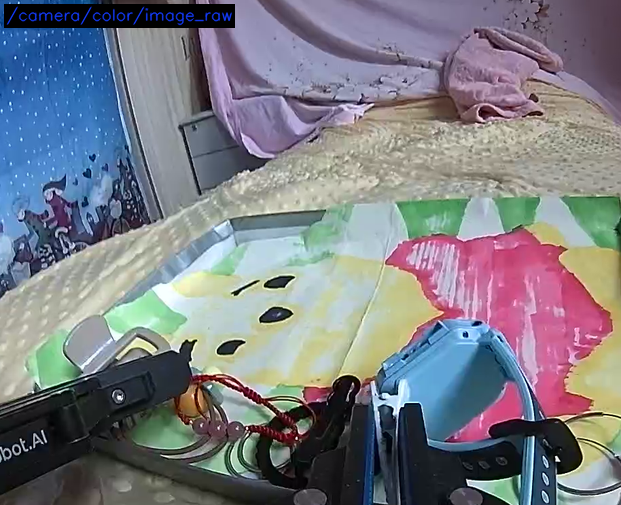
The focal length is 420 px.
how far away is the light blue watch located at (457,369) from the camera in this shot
136 millimetres.
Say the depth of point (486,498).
67 millimetres.
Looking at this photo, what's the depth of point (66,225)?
927 millimetres.
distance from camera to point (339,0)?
1382 millimetres.
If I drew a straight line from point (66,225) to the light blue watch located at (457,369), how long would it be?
1045 millimetres.
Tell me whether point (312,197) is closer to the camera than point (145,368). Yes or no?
No.
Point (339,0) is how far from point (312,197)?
1265 millimetres.
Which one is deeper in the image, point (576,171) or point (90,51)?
Point (90,51).
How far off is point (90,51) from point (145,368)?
1220 millimetres.
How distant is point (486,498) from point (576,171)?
508 millimetres.
